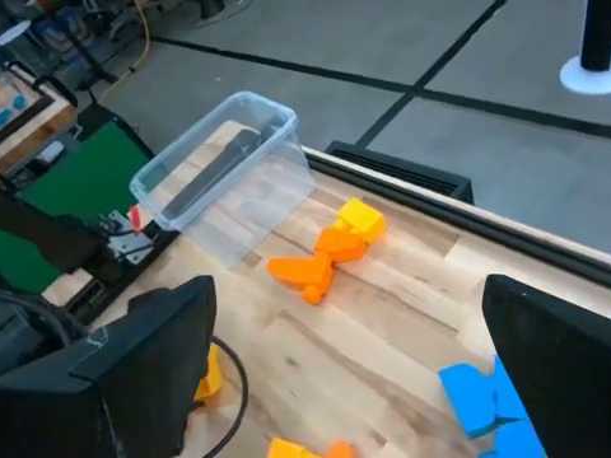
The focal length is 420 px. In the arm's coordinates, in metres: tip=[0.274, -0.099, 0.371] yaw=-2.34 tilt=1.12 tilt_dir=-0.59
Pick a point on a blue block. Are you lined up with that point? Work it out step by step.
Blue block: at (467, 387)
Going straight down, the gripper lands: below the picture
Error right in the picture: about 0.013 m
Error up in the picture: about 0.095 m
Picture right, in the arm's axes = (cos(yaw), sin(yaw)) = (cos(-2.34), sin(-2.34)) = (-0.696, -0.718)
Picture up, in the arm's axes = (-sin(yaw), cos(yaw)) = (0.718, -0.696)
Move = error right * picture right + error up * picture up = 0.013 * (-0.696, -0.718) + 0.095 * (0.718, -0.696) = (0.059, -0.075) m
Goal = tip + move = (0.274, -0.099) + (0.059, -0.075) = (0.333, -0.174) m
Distance to move = sqrt(0.059^2 + (-0.075)^2) = 0.095 m
Lined up (within 0.02 m)? 0.095 >= 0.02, so no
